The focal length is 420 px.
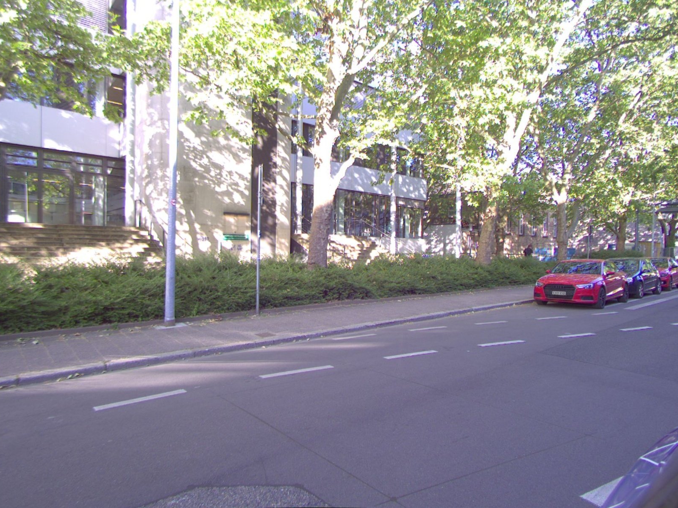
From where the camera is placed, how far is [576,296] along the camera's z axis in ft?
40.7

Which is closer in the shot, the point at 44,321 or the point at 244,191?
the point at 44,321

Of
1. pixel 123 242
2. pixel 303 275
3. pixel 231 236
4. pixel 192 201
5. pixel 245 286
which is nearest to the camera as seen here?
pixel 245 286

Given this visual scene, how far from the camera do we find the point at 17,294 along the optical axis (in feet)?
21.8

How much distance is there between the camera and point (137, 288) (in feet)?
26.4

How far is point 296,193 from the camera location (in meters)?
21.3

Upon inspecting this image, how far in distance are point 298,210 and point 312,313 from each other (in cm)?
1234

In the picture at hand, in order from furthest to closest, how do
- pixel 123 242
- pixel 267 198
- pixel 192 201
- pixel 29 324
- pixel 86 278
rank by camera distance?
pixel 267 198 > pixel 192 201 > pixel 123 242 > pixel 86 278 > pixel 29 324

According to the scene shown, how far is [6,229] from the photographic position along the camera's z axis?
12789mm

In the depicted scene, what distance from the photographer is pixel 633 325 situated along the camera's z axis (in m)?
9.19

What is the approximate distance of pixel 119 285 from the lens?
7.95 m

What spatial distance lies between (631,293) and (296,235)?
14.2m

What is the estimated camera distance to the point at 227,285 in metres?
9.29

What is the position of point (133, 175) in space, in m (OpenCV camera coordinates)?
(-7.97, -2.93, 15.86)

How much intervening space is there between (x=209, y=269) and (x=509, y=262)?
15540mm

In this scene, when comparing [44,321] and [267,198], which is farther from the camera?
[267,198]

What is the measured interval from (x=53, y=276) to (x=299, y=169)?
48.5ft

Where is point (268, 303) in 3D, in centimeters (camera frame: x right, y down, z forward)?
(-164, 111, 969)

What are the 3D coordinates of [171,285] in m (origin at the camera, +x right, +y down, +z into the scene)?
(-3.52, 0.63, 8.67)

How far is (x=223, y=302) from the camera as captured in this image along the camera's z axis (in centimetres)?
894

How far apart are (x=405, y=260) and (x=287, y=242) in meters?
6.51

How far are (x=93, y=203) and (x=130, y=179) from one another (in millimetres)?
5157

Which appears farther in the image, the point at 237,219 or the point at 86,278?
the point at 237,219
